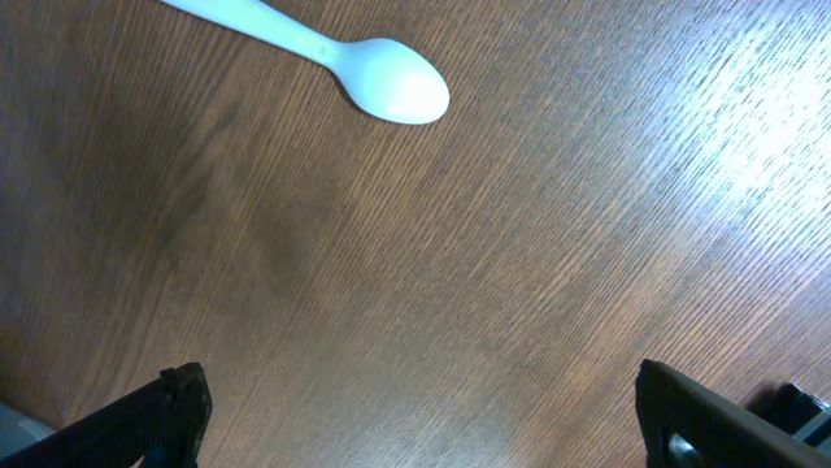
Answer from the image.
To aim the TCP right at the white spoon, is that up or down in the image? Tell me briefly.
Up, as the camera sees it.
I'd like the distance from the camera to the white spoon. Tell me briefly.
Depth: 18.9cm.
How far is the white spoon displaced sideways from the gripper fingers? Tell me briefly.
Something like 0.9cm left.
